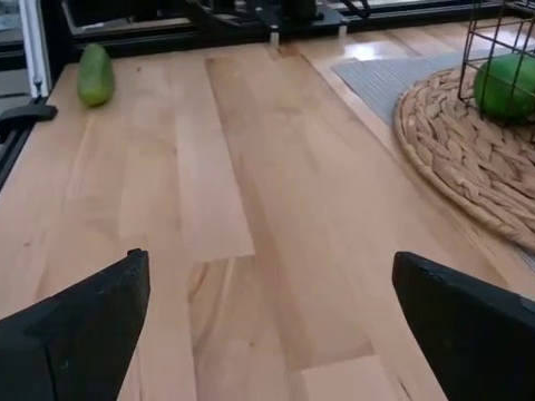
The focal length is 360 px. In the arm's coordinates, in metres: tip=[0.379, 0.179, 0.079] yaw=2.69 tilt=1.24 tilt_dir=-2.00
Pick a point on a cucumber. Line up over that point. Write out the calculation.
Cucumber: at (94, 71)
Where the gripper would land: (279, 395)
Error right in the picture ≈ -0.190 m
Error up in the picture ≈ 0.346 m
Picture right, in the arm's axes = (cos(yaw), sin(yaw)) = (cos(2.69), sin(2.69)) = (-0.900, 0.436)
Picture up, in the arm's axes = (-sin(yaw), cos(yaw)) = (-0.436, -0.900)
Move = error right × picture right + error up × picture up = -0.190 × (-0.900, 0.436) + 0.346 × (-0.436, -0.900) = (0.020, -0.394) m
New position = tip + move = (0.379, 0.179) + (0.020, -0.394) = (0.399, -0.215) m
Distance to move = √(0.020² + (-0.394)²) = 0.395 m
Lined up before the move (within 0.02 m)? 0.395 ≥ 0.02, so no
